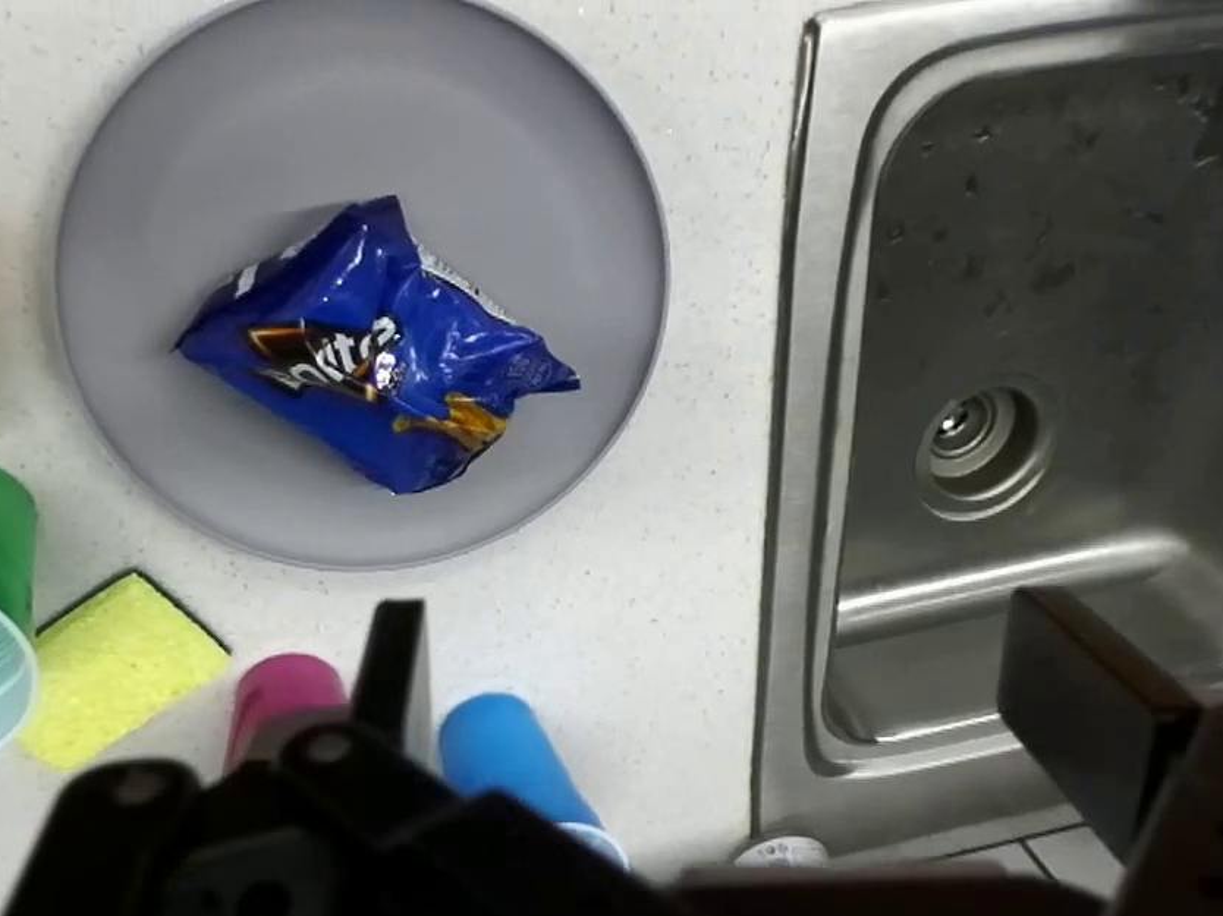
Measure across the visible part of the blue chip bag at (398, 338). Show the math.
Actual size: about 9.3 cm
Edge pixels: (305, 435), (458, 276)
Apparent size = sqrt((458 - 305)^2 + (435 - 276)^2) = 221 px
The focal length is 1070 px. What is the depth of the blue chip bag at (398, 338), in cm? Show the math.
Distance = focal length * actual size / apparent size = 1070 * 9.3 / 221 = 45.0 cm
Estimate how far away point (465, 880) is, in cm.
8.8
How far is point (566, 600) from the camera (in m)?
0.589
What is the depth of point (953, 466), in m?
0.803
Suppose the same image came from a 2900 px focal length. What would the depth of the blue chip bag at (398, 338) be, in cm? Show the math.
Distance = focal length * actual size / apparent size = 2900 * 9.3 / 221 = 122.0 cm
